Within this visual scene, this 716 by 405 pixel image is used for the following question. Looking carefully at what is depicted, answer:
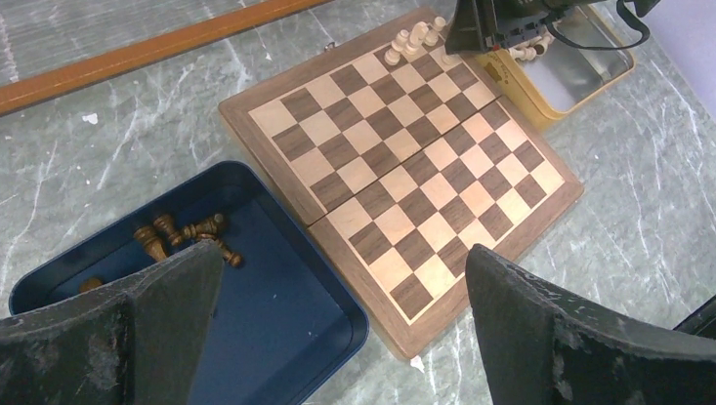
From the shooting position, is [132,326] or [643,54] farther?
[643,54]

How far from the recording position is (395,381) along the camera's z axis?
0.372m

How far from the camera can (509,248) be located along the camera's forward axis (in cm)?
42.2

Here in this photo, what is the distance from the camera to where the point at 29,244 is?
1.087 feet

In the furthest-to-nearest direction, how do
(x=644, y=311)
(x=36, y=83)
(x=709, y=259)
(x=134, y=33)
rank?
1. (x=709, y=259)
2. (x=644, y=311)
3. (x=134, y=33)
4. (x=36, y=83)

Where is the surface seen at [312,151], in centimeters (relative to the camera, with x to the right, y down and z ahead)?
(-4.3, -4.8, 39.8)

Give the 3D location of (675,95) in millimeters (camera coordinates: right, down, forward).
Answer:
(475, -161, 622)

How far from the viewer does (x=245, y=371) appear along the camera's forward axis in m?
0.339

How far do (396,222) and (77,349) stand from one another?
1.094ft

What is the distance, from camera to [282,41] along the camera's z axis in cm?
46.4

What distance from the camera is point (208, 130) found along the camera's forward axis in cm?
40.5

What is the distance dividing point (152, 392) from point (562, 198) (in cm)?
45.6

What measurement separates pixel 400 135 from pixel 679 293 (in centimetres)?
38.5

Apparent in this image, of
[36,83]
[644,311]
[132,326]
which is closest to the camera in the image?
[132,326]

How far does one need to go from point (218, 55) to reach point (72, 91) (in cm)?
13.8

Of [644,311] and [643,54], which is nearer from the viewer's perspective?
[644,311]

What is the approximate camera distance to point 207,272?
0.446 ft

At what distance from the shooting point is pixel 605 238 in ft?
1.609

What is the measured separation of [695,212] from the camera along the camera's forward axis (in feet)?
1.796

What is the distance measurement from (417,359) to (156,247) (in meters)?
0.245

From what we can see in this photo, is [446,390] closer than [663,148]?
Yes

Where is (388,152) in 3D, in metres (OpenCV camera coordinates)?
(0.030, -0.050, 0.421)
